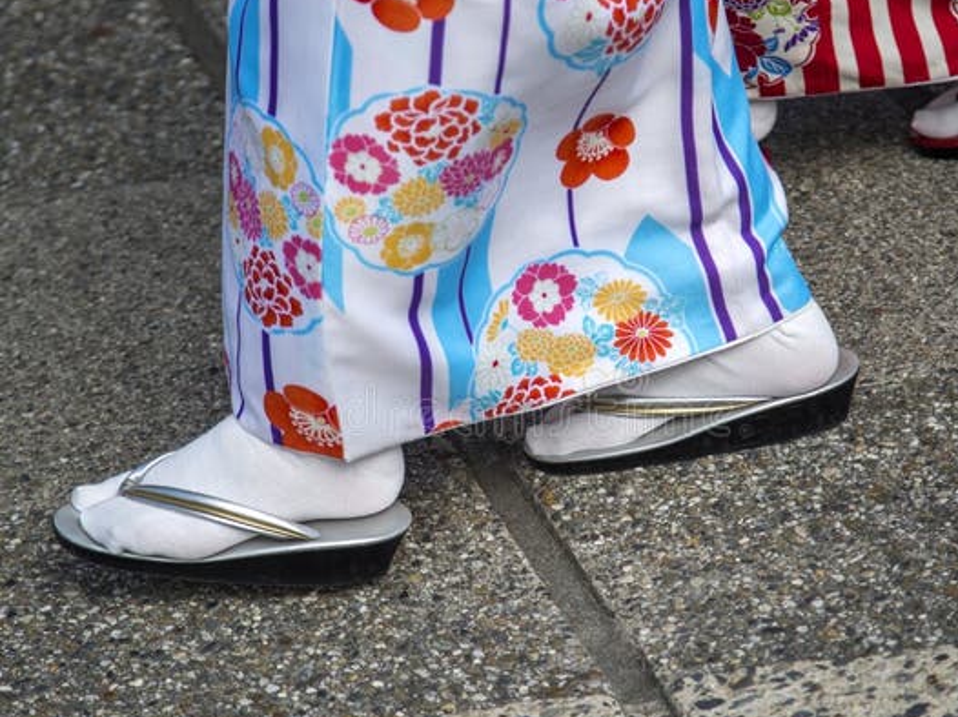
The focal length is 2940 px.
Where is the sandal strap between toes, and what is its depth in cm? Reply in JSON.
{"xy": [214, 508], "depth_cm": 192.6}
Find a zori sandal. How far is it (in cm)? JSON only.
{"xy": [264, 545], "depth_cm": 193.5}
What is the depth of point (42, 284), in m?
2.326
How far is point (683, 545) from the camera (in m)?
1.969
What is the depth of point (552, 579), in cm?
197.1
